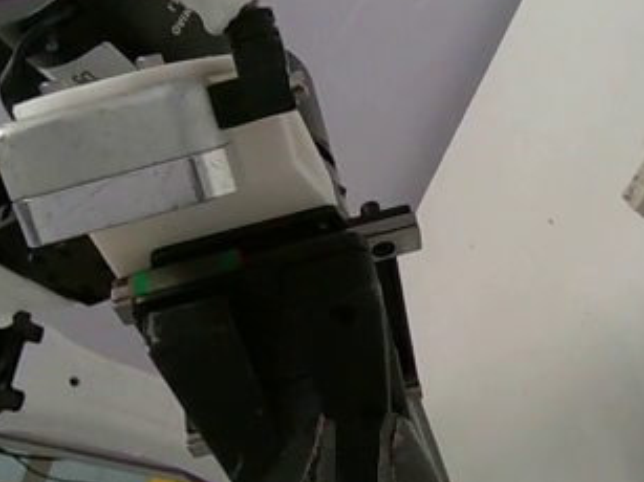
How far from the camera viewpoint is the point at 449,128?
0.884 meters

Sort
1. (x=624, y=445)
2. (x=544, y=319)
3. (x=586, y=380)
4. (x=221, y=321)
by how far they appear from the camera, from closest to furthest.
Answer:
1. (x=221, y=321)
2. (x=624, y=445)
3. (x=586, y=380)
4. (x=544, y=319)

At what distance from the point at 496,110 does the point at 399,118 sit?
128mm

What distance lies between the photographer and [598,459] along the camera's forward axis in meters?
0.472

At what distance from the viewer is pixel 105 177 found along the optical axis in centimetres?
16.4

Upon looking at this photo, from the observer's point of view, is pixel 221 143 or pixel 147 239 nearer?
pixel 221 143

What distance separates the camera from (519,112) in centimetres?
72.5

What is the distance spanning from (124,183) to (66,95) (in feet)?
0.062

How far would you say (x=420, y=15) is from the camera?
32.65 inches

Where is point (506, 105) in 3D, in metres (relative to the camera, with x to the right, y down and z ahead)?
(0.168, -0.122, 0.753)

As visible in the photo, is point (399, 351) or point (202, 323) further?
point (399, 351)

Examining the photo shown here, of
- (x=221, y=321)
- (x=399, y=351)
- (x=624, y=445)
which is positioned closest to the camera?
(x=221, y=321)

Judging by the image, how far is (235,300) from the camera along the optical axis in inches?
8.16

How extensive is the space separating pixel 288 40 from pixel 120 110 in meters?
0.686

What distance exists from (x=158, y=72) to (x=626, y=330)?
0.400 metres

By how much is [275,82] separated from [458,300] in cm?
57.1

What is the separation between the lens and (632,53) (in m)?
0.585

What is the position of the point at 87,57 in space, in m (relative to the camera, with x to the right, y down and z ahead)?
(-0.063, -0.049, 0.236)

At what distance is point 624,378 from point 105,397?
0.340m

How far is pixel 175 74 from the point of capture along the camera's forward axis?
0.163 meters

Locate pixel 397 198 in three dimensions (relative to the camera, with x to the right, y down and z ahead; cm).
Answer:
(8.4, -4.6, 91.0)

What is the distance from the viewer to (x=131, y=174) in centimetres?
16.4

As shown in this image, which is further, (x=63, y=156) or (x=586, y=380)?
(x=586, y=380)
